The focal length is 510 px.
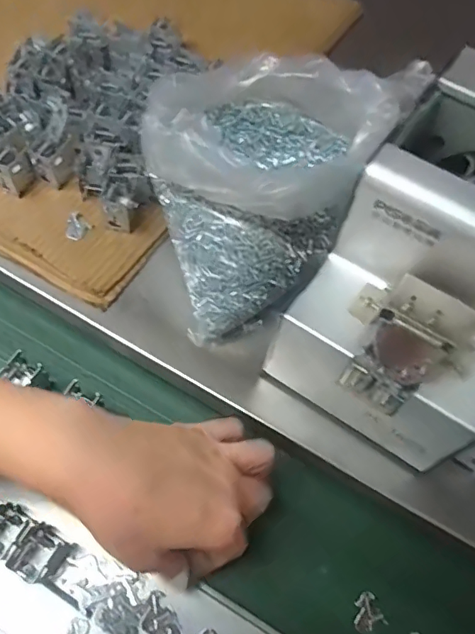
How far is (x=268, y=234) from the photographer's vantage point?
0.35 meters

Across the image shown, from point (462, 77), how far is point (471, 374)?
16.0 cm

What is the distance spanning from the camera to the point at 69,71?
1.512 feet

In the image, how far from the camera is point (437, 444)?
0.30 meters

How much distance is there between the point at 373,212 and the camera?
0.28 m

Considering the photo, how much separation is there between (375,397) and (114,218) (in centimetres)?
23.8

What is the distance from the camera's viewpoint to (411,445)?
1.028 feet

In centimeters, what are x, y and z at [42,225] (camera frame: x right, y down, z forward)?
(-15.4, -7.0, 40.4)

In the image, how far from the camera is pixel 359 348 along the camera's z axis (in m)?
0.29

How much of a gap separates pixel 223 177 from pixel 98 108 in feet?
0.57

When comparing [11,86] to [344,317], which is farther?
[11,86]

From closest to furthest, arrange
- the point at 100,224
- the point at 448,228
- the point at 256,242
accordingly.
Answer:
the point at 448,228, the point at 256,242, the point at 100,224

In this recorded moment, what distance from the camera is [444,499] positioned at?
0.36 m

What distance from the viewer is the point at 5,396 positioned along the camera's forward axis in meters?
0.23

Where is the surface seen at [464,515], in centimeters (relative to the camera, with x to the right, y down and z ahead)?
(15.7, 14.1, 35.8)

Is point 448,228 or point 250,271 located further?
point 250,271

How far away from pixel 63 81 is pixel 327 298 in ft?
1.03

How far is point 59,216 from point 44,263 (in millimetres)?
43

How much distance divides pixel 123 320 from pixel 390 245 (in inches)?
7.53

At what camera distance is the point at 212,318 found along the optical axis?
364 millimetres

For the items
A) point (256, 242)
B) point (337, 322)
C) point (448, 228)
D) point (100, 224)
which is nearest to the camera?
point (448, 228)

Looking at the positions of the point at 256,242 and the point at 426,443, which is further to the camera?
the point at 256,242

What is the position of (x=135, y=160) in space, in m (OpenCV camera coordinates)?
(-0.082, -0.120, 0.415)
